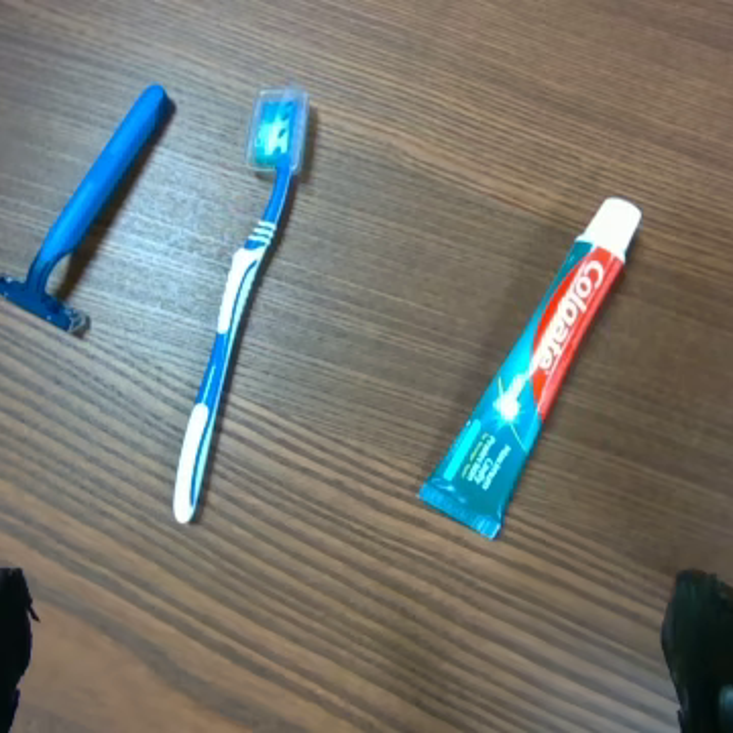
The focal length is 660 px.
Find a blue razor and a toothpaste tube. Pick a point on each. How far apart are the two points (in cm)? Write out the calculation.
Blue razor: pixel (21, 292), depth ≈ 27.8 cm
Toothpaste tube: pixel (469, 485), depth ≈ 26.4 cm
Difference across the image ≈ 20.2 cm
Depth difference = 27.8 − 26.4 = 1.4 cm
Total distance = √(difference across the image² + depth difference²) = √(20.2² + 1.4²) = 20.2 cm
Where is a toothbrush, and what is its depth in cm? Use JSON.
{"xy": [275, 141], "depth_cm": 27.4}
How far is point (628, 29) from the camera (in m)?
0.290
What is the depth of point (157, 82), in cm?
29.7
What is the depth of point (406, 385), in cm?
27.8
